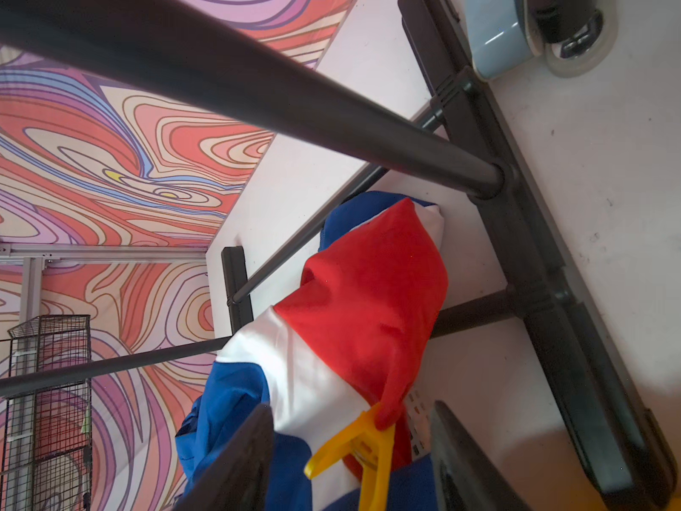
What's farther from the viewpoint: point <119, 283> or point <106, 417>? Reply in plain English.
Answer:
When point <119, 283> and point <106, 417> are compared by camera distance, the farther is point <119, 283>.
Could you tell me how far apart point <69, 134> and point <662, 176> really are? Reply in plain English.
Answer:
The real-world distance between point <69, 134> and point <662, 176> is approximately 29.2 inches.
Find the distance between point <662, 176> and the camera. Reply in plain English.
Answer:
In camera coordinates, point <662, 176> has a depth of 6.3 inches.
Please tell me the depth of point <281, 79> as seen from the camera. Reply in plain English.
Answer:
The distance between the camera and point <281, 79> comes out to 3.5 inches.
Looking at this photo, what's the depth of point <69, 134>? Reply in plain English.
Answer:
In camera coordinates, point <69, 134> has a depth of 19.7 inches.
